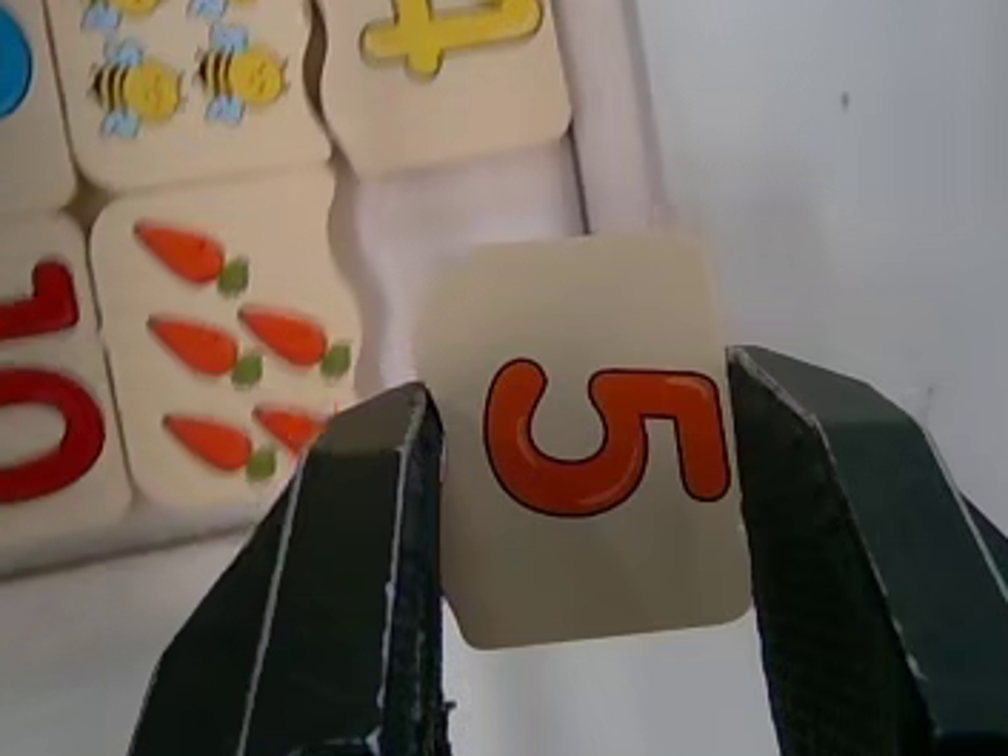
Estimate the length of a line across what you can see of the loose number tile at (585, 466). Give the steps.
Real size ≈ 3.5 cm
Opposite edges: (561, 241), (604, 638)
Size in the image = √((604 − 561)² + (638 − 241)²) = 399 px
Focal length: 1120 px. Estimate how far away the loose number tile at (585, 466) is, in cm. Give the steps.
Depth = focal length × real size ÷ size in the image = 1120 × 3.5 ÷ 399 = 9.8 cm
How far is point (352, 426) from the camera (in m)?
0.091
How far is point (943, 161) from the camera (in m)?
0.138
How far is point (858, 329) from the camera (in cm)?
13.9
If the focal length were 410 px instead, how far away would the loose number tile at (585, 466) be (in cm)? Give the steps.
Depth = focal length × real size ÷ size in the image = 410 × 3.5 ÷ 399 = 3.6 cm
